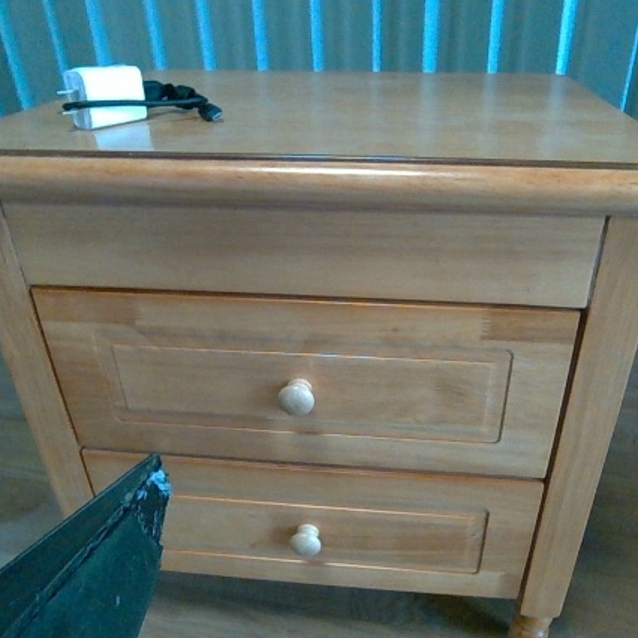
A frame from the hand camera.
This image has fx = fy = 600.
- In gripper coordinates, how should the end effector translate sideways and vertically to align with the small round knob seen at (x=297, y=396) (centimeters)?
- 4.6 centimeters to the left, then 17.2 centimeters down.
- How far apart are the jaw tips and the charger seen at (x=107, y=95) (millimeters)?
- 382 millimeters.
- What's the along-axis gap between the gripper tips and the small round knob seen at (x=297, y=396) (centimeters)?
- 25.8 centimeters.
